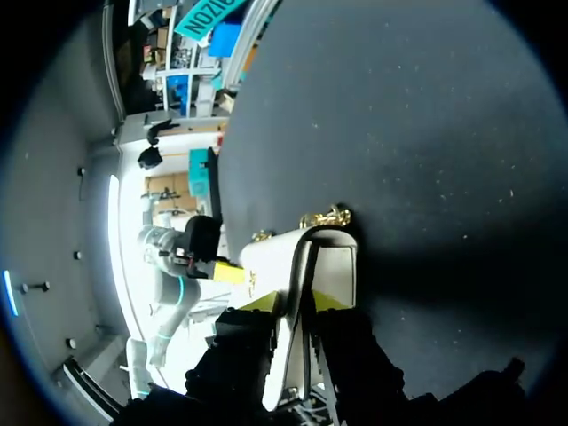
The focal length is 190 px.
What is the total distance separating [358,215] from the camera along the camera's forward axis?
0.132 m

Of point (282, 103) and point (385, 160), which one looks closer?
point (385, 160)

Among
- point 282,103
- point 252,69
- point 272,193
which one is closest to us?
point 282,103

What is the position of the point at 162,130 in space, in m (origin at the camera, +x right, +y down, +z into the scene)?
(-2.357, -1.621, 2.494)

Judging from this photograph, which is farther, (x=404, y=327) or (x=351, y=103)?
(x=351, y=103)

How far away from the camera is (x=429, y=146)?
0.076 meters

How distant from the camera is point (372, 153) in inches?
4.42

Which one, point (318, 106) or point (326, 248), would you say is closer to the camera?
point (326, 248)

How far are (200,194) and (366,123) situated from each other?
173.3 centimetres

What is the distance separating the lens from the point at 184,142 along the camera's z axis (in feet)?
9.430

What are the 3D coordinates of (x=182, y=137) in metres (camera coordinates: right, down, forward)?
(-2.034, -1.531, 2.752)

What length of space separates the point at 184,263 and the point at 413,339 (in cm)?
32.6

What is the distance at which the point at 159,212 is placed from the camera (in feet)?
5.955

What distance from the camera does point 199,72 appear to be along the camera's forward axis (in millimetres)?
1824

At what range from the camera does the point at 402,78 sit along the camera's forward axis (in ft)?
0.250

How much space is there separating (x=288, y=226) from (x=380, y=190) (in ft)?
0.453

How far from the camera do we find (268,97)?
245 mm

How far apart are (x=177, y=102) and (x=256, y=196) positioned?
12.909ft

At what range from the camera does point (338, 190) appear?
147mm

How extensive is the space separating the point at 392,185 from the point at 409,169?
15 millimetres

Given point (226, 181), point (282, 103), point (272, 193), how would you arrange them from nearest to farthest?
point (282, 103)
point (272, 193)
point (226, 181)

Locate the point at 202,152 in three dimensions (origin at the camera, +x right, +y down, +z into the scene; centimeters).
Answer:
(-74.6, -56.4, 134.2)

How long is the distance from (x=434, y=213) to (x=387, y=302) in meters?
0.069
